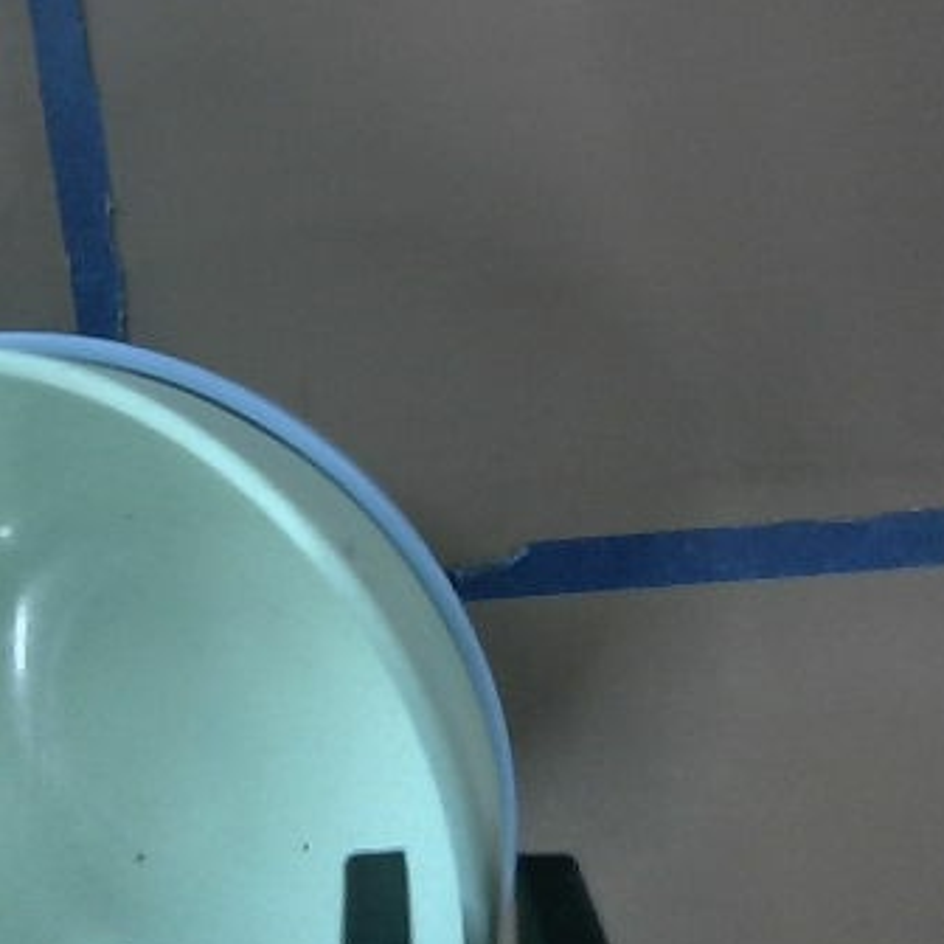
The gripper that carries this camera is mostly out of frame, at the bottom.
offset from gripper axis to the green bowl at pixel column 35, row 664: left: 7 cm and up: 1 cm
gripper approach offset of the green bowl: 7 cm
